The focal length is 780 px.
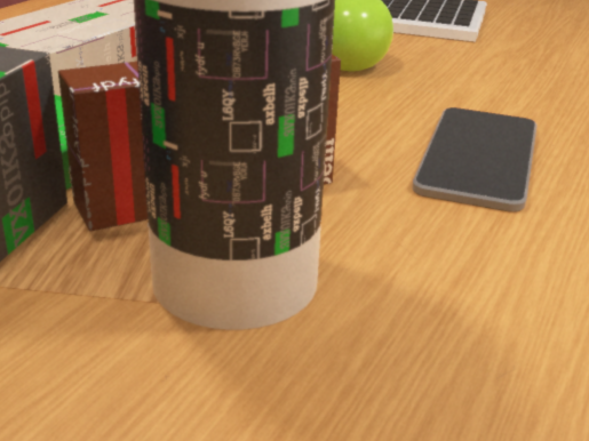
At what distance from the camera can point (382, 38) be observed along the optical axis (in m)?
0.688

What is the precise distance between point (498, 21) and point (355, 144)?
0.407 metres

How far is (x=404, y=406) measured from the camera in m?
0.338

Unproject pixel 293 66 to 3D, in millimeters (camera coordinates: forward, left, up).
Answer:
(322, 0, 64)

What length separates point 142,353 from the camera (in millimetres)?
362

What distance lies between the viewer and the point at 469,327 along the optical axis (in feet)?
1.275

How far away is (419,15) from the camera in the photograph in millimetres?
850

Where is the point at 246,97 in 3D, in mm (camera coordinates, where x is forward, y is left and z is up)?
(320, 20, 51)

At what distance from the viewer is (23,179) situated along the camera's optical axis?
0.430 meters

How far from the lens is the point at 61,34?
634 mm

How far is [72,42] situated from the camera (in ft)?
2.025

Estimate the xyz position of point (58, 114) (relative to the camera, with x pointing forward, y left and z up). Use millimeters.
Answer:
(534, 162, 73)

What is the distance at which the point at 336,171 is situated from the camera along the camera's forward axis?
537 mm
